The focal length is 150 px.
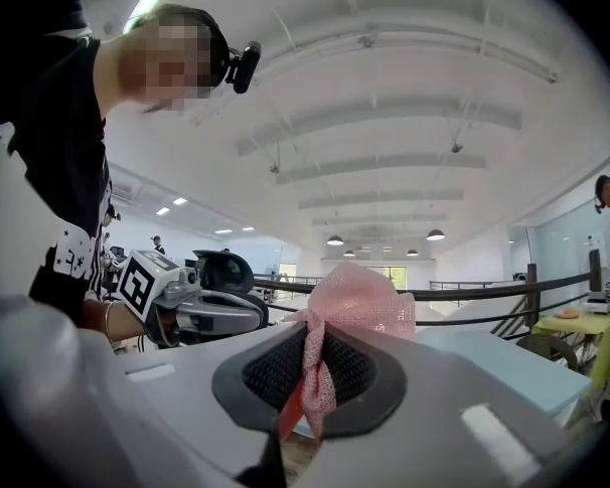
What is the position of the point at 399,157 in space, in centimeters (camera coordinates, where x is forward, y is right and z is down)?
(305.8, 228.6, -212.5)

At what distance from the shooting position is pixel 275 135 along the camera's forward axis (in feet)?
8.93

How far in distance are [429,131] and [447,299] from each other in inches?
129.90

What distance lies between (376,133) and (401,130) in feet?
1.63

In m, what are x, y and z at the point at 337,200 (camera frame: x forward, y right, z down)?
(5.143, 1.140, -1.517)

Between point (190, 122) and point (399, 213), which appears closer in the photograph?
point (190, 122)

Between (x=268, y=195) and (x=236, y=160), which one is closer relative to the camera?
(x=236, y=160)

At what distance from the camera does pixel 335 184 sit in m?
4.45

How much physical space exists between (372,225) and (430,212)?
2314 mm

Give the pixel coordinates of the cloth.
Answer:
[357,300]

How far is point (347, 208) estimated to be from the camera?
5.47 metres

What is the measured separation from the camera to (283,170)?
13.201ft

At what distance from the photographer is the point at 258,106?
2.05 m

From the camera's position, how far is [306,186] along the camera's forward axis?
4.63 m

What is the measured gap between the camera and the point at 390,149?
2872 millimetres

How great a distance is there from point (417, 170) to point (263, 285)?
14.497 feet

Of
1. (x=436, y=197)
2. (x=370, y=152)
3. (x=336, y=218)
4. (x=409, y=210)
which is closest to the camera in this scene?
(x=370, y=152)

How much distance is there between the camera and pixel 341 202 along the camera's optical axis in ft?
16.66
